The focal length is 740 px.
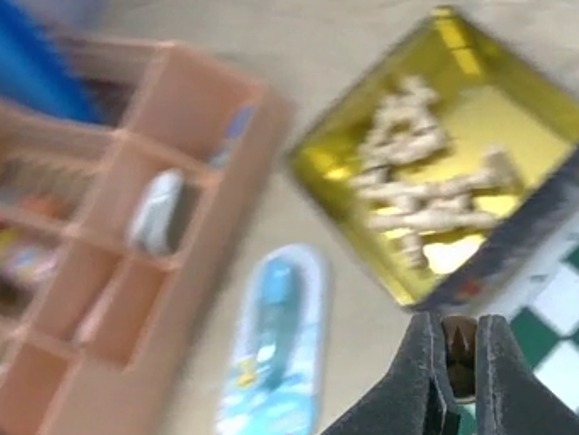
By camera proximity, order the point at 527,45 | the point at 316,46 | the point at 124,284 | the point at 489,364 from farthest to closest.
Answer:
the point at 316,46
the point at 124,284
the point at 527,45
the point at 489,364

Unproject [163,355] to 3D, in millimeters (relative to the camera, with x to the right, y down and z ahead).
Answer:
(-90, 104, 586)

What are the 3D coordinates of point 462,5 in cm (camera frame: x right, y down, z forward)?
(14.0, -17.2, 59.3)

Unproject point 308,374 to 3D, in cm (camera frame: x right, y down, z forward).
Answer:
(1.4, 11.1, 52.9)

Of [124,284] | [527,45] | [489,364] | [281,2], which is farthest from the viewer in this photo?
[281,2]

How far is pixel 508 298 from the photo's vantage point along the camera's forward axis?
0.467 meters

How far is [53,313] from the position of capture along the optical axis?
0.578 m

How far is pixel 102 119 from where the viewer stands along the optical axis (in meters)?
0.727

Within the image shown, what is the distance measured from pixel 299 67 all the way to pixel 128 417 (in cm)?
31.7

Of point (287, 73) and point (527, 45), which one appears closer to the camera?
point (527, 45)

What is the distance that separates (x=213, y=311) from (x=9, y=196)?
293 mm

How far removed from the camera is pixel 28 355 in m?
0.564

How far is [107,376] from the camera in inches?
21.75

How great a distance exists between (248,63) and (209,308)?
231 millimetres

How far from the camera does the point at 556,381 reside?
42.8cm

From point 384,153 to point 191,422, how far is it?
0.245m

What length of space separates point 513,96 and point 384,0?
0.568ft

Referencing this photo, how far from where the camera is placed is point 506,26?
0.561m

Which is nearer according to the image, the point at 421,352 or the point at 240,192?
the point at 421,352

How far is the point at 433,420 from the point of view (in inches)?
3.49

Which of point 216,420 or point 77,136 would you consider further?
point 77,136

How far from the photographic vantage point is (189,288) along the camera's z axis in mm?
594

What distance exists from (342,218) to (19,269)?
0.938ft
